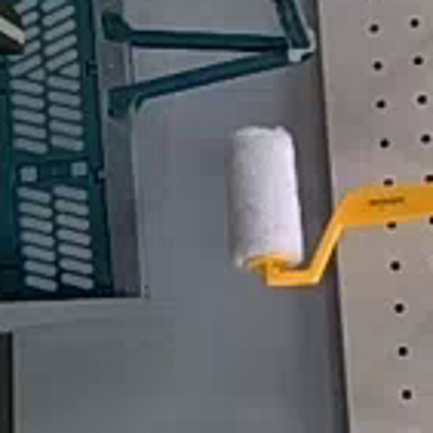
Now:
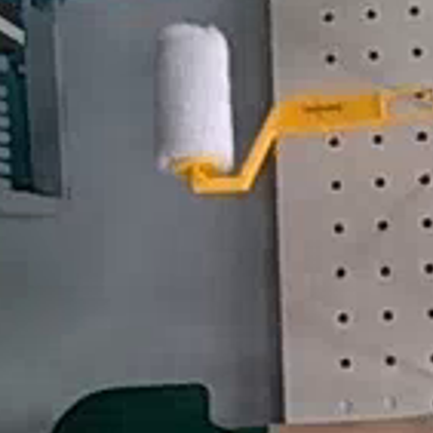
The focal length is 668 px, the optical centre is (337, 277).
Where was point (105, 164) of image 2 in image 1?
[170, 248]
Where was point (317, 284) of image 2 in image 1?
[381, 362]
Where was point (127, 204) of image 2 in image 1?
[191, 285]
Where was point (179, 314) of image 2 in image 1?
[245, 392]
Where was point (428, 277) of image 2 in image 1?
out of view
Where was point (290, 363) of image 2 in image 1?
out of view
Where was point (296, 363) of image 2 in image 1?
out of view
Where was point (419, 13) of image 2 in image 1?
out of view
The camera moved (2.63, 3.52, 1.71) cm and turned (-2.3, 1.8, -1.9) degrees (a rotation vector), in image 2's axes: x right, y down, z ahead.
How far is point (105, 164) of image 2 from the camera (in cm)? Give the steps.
Match in image 1: (170, 248)
Lens distortion: small
With the camera's turn undone = (170, 248) rotated by (2.3, -1.8, 1.9) degrees = (149, 215)
Parallax in y = 215 - 164 = 51 px
Pixels from centre = 215 - 277 = -62 px
Depth = (focal length * move down - pixels from centre * move ahead) / parallax = (668 * 3.52 - (-62) * 1.71) / 51 = (2351.36 - (-106.02)) / 51 = 2457.38 / 51 = 48.2 cm
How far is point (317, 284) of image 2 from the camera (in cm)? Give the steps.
Match in image 1: (381, 362)
Lens distortion: small
With the camera's turn undone = (381, 362) rotated by (2.3, -1.8, 1.9) degrees = (357, 336)
Parallax in y = 336 - 284 = 52 px
Pixels from centre = 336 - 277 = 59 px
Depth = (focal length * move down - pixels from centre * move ahead) / parallax = (668 * 3.52 - 59 * 1.71) / 52 = (2351.36 - 100.89) / 52 = 2250.47 / 52 = 43.3 cm
